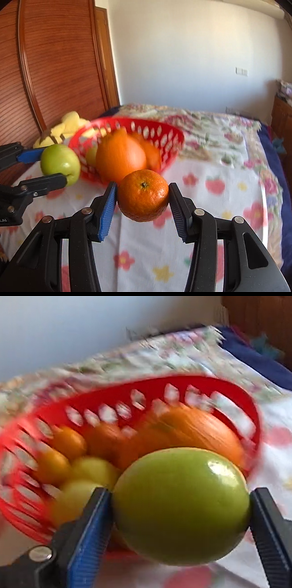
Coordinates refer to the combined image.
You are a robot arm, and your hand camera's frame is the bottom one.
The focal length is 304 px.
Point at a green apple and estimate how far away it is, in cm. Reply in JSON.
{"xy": [182, 512], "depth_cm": 10.0}
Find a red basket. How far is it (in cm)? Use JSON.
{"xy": [8, 455], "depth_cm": 25.8}
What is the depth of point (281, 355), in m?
1.76
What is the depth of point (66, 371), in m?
1.21
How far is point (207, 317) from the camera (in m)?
2.29
